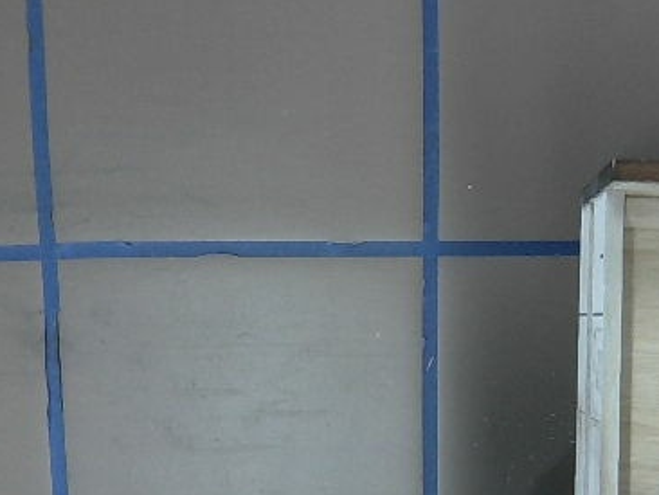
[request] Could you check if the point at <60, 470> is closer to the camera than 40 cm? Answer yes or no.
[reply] no
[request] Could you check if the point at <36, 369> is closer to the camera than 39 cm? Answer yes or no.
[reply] no
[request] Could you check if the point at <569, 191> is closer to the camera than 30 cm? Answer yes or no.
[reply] no
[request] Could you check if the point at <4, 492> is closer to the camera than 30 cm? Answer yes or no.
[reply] no
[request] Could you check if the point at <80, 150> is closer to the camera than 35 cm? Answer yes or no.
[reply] no
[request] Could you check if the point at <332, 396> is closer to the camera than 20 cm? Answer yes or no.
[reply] no
